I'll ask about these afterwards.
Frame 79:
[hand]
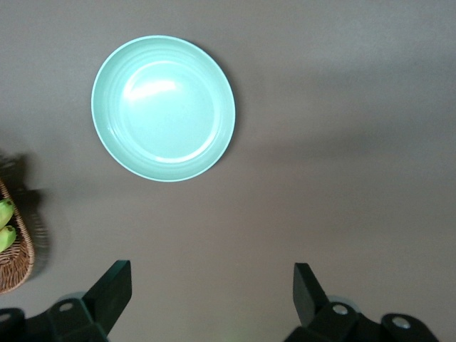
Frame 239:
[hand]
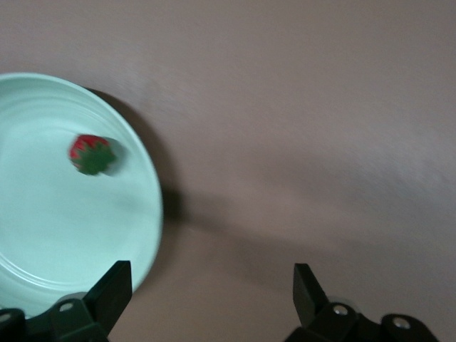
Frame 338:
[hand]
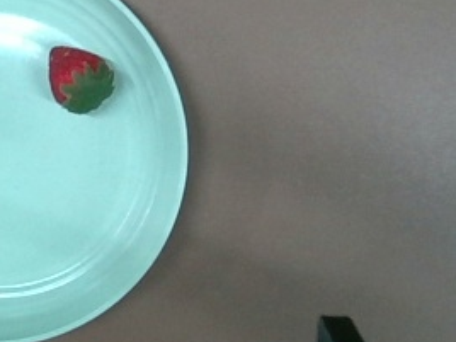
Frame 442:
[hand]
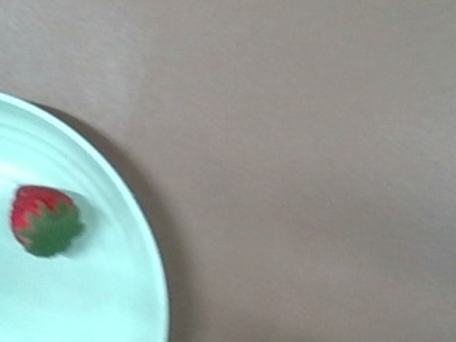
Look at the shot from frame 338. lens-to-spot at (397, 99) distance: 361 mm
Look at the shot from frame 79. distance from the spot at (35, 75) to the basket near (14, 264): 331 mm
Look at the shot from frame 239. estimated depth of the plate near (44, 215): 238 mm
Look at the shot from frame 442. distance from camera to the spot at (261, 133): 278 mm
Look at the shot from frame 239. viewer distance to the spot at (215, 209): 232 mm
